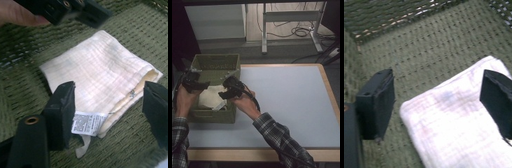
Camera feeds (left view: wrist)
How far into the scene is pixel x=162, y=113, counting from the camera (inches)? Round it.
It's 3 inches away.

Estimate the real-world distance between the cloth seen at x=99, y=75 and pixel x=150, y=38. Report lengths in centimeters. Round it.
Somewhere around 14 centimeters.

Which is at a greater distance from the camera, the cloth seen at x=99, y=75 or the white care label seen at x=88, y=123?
The cloth lies farther out.

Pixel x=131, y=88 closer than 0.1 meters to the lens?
no

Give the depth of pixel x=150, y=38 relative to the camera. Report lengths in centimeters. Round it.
Approximately 29 centimeters.

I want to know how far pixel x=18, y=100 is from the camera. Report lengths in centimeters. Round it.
Maybe 25 centimeters.

